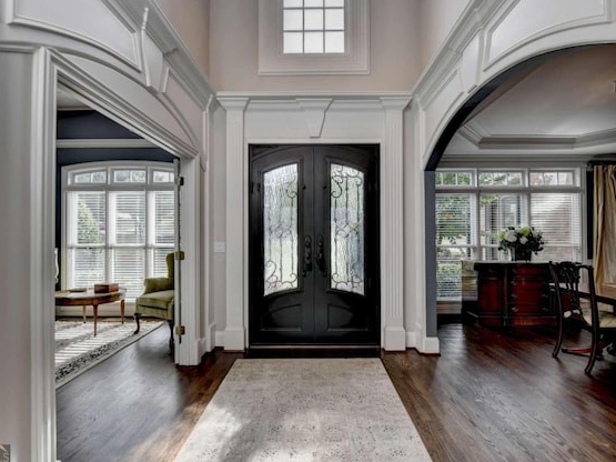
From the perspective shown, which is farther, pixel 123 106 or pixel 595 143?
pixel 595 143

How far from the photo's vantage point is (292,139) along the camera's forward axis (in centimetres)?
424

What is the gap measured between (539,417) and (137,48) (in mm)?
3751

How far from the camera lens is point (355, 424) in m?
2.49

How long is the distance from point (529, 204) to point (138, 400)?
248 inches

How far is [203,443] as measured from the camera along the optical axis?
2.22m

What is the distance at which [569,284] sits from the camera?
3795 millimetres

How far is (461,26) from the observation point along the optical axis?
281 centimetres

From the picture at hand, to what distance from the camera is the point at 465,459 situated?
6.96 ft

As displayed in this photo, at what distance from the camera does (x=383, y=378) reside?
333 cm

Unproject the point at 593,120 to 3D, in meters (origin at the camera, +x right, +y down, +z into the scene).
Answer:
(3.80, -1.47, 5.06)

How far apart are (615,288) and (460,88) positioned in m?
2.51

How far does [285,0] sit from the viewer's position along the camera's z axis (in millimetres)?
4361

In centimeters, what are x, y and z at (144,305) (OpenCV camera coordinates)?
(-207, 95, 461)

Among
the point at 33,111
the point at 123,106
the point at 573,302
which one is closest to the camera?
the point at 33,111

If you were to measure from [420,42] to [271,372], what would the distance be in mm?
3938

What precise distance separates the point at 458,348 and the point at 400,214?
1.67 meters

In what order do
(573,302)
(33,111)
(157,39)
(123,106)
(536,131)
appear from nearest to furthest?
1. (33,111)
2. (123,106)
3. (157,39)
4. (573,302)
5. (536,131)

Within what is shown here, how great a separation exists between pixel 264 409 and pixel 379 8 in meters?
4.35

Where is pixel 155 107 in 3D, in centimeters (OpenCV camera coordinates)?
(-117, -95, 279)

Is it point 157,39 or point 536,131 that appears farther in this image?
point 536,131

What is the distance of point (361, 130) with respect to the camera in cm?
426

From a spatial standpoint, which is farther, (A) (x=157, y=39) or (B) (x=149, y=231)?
(B) (x=149, y=231)
